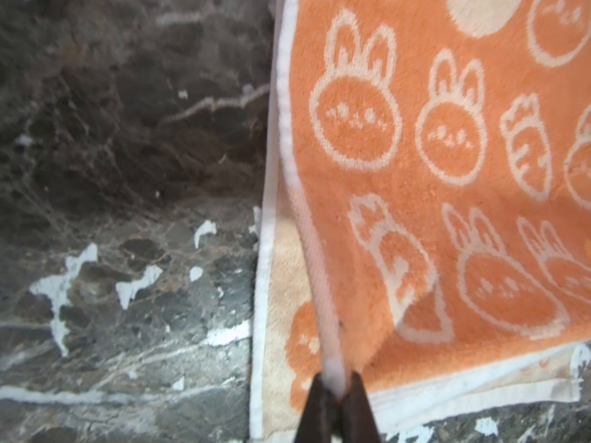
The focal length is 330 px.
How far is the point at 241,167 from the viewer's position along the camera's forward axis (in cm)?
15.5

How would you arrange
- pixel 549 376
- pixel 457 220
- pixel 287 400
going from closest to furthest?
pixel 457 220, pixel 287 400, pixel 549 376

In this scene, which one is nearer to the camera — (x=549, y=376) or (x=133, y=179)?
(x=133, y=179)

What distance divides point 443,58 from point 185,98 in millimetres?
125

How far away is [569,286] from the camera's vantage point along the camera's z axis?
0.480 feet

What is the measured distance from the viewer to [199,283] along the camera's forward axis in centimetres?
16.2

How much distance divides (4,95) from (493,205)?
22.0 cm

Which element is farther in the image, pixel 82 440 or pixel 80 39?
pixel 82 440

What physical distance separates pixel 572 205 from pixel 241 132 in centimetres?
20.5

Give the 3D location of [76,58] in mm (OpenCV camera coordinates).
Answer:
(-81, -58, 131)

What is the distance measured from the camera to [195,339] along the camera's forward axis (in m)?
0.167

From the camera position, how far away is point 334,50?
0.145 meters

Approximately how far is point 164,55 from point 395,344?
0.439 ft

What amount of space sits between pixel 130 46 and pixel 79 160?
0.151 ft

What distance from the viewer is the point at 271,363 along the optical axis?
0.178 meters

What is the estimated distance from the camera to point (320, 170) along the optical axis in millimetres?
144

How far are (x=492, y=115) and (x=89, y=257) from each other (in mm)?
207

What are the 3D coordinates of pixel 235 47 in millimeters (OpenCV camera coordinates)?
(-25, -70, 143)

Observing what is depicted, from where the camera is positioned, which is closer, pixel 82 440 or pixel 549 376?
pixel 82 440

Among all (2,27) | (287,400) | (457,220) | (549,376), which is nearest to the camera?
(2,27)

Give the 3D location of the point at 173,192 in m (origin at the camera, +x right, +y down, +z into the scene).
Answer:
(-0.051, -0.012, 0.150)

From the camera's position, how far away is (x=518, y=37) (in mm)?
163

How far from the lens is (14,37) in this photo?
12.6 cm
